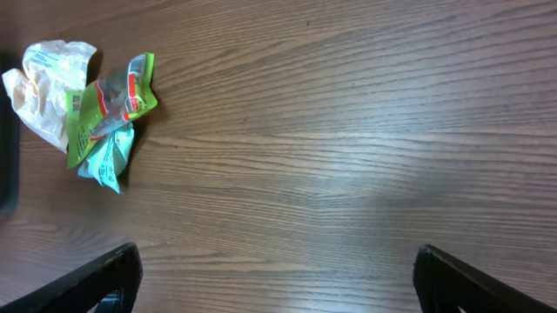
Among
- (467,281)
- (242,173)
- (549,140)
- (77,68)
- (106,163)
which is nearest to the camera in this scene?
(467,281)

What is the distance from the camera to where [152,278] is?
0.441 metres

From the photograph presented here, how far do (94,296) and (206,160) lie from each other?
0.338m

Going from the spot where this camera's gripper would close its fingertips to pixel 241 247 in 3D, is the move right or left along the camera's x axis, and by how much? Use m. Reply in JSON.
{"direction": "left", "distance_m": 0.046}

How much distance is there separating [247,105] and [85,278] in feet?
1.072

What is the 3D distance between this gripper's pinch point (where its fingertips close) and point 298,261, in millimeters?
275

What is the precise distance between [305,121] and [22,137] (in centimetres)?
60.8

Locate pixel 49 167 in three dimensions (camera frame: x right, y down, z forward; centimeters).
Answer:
(-44.1, 2.4, 54.4)

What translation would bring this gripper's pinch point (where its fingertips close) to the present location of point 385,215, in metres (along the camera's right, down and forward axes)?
(0.123, 0.032, 0.218)

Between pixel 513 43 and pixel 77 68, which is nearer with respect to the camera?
pixel 513 43

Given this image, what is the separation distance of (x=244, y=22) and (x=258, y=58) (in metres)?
0.058

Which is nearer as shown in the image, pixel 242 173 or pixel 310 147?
pixel 310 147

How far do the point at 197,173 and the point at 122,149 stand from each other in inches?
4.98

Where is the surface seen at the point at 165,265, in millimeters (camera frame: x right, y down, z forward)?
(-169, 170, 431)

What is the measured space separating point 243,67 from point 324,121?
13.6 centimetres

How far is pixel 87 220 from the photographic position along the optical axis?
502 mm

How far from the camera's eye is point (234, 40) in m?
0.390

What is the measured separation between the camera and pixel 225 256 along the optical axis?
39.1 centimetres

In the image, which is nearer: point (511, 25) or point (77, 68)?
point (511, 25)

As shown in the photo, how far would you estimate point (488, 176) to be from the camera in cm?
27.8

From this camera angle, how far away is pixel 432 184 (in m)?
0.296

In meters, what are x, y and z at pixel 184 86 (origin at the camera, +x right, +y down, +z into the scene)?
(-0.137, -0.103, 0.422)

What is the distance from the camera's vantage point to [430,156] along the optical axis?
298 mm

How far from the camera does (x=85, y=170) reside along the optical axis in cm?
44.3

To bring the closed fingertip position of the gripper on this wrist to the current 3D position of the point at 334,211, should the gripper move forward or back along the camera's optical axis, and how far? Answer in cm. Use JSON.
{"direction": "forward", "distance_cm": 24.0}

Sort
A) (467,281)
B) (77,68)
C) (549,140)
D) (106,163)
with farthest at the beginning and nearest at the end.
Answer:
1. (77,68)
2. (106,163)
3. (549,140)
4. (467,281)

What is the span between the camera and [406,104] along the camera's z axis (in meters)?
0.307
